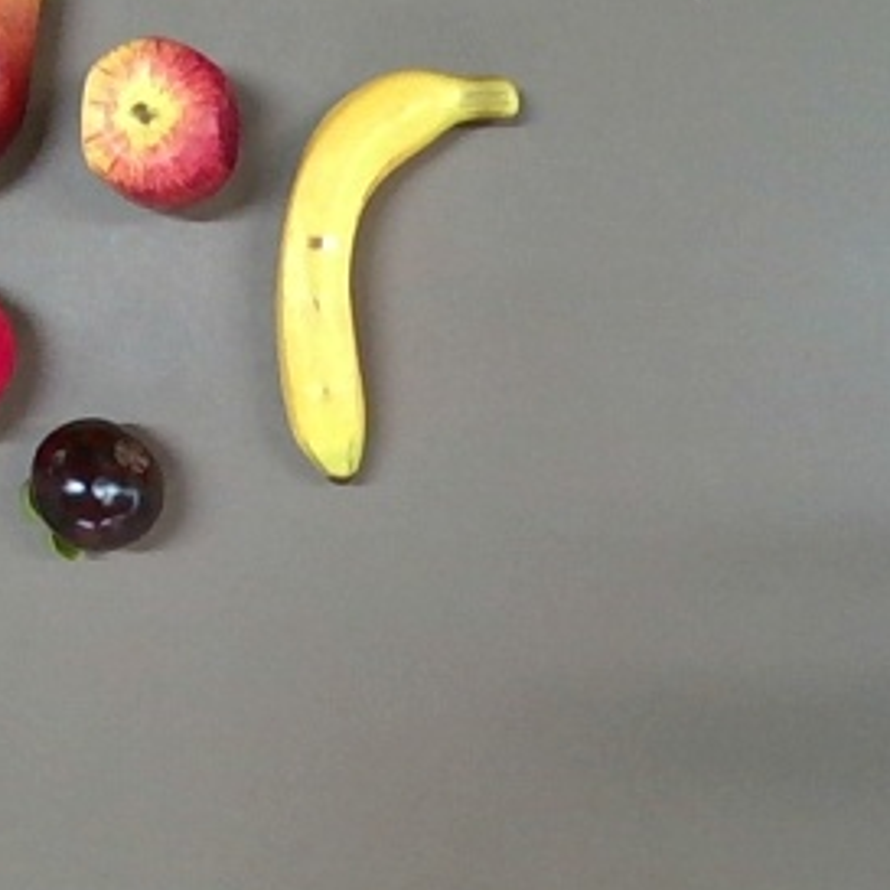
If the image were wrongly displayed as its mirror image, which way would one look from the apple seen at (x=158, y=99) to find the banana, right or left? left
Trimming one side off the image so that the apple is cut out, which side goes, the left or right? left
